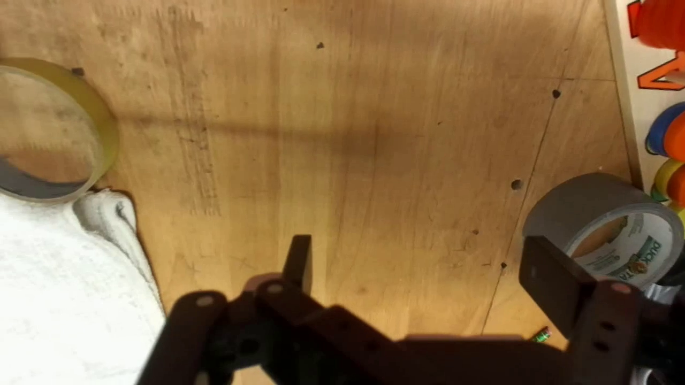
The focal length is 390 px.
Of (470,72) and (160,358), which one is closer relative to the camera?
(160,358)

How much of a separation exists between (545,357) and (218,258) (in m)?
0.256

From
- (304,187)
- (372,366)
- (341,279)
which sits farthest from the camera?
(341,279)

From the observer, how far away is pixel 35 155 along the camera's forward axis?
0.250 metres

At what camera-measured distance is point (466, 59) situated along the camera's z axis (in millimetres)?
250

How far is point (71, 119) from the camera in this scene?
0.795 feet

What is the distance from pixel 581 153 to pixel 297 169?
20.9 centimetres

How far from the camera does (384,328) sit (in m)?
0.356

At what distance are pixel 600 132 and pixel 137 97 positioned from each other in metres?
0.315

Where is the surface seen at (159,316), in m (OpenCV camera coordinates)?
(-0.148, 0.098, 0.314)

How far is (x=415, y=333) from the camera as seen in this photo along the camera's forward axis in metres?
0.363

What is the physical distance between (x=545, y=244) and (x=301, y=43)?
0.568ft

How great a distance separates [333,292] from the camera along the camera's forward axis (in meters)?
0.330

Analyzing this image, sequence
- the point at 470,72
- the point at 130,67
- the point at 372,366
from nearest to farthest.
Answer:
the point at 372,366
the point at 130,67
the point at 470,72

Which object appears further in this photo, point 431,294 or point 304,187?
point 431,294

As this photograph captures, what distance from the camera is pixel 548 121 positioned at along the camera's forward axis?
0.904 ft

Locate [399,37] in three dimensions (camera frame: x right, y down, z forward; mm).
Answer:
(34, -96, 239)

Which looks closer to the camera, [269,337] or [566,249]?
[269,337]

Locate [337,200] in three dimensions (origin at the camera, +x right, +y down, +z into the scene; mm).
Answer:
(-5, 4, 288)

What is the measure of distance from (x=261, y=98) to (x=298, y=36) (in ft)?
0.145

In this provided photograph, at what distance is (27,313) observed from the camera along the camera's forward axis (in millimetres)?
298

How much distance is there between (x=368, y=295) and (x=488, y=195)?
129mm

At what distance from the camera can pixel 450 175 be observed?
288mm
